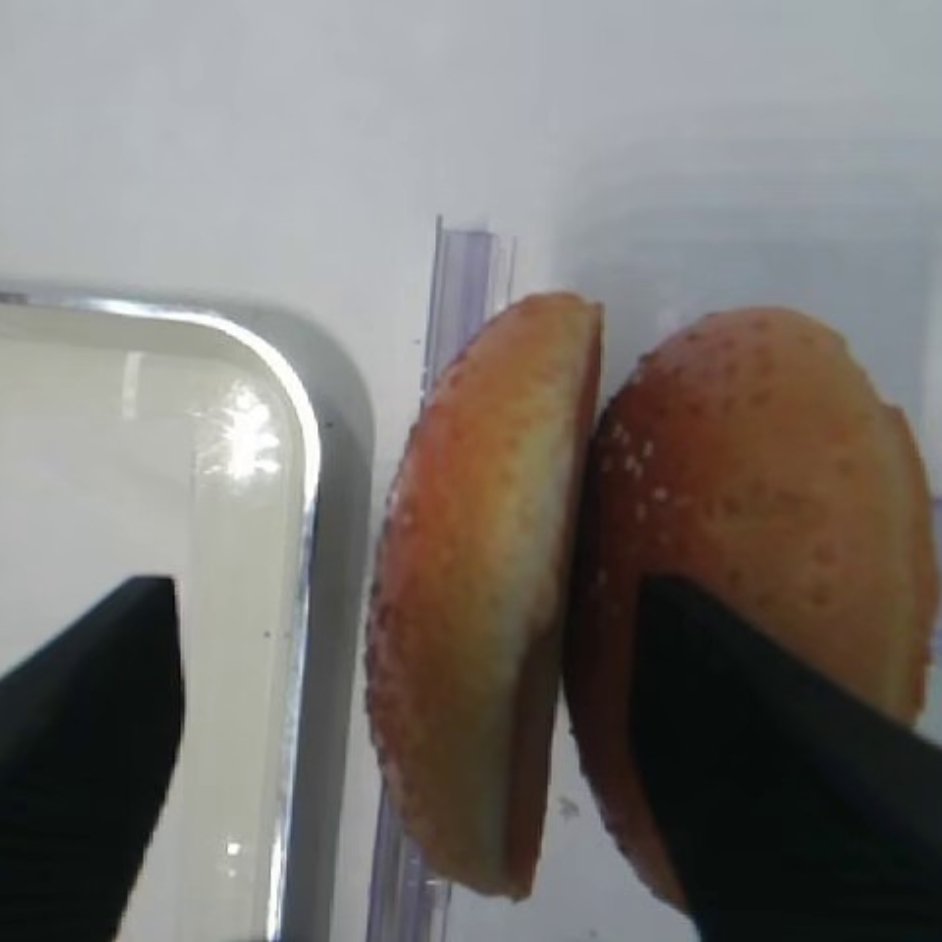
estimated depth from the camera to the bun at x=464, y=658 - 11 centimeters
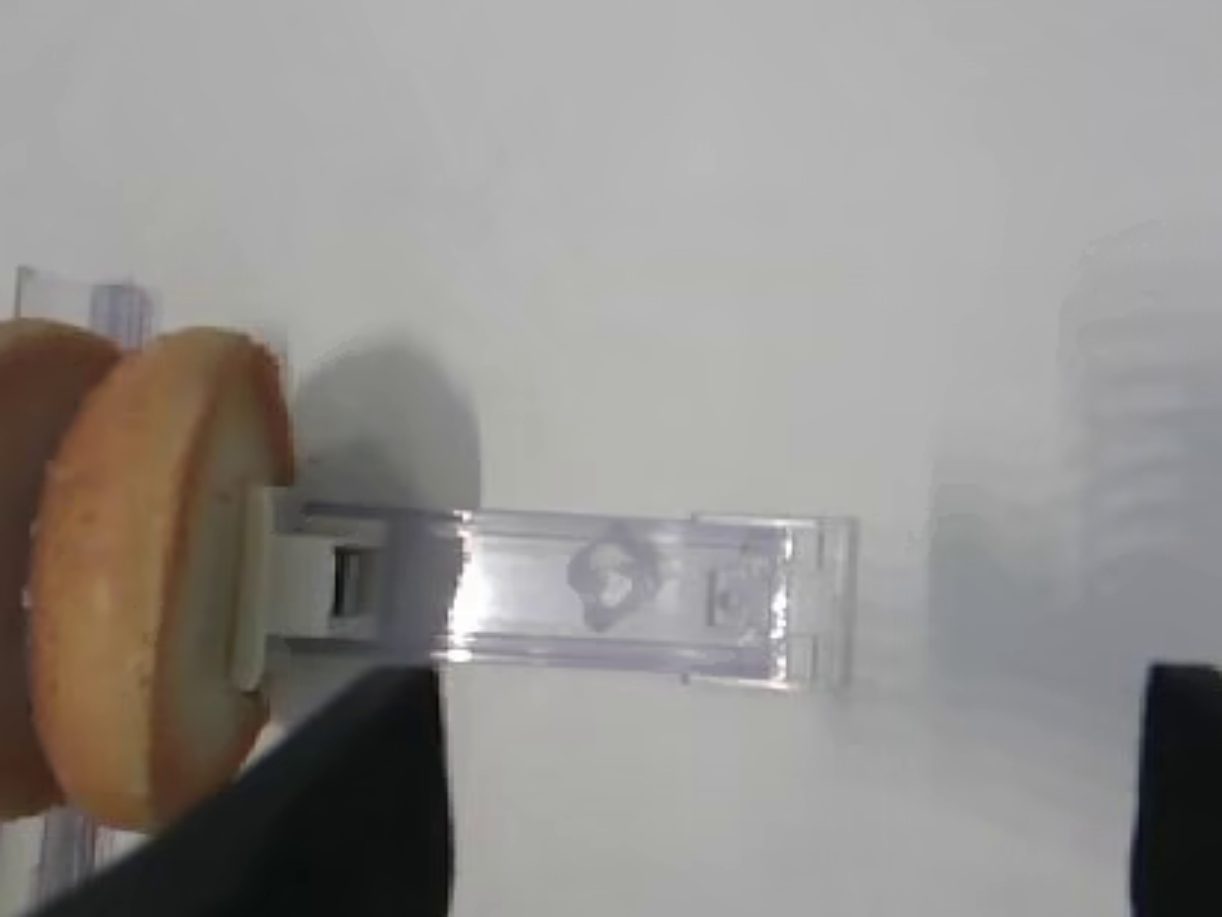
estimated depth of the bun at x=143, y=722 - 24 centimeters
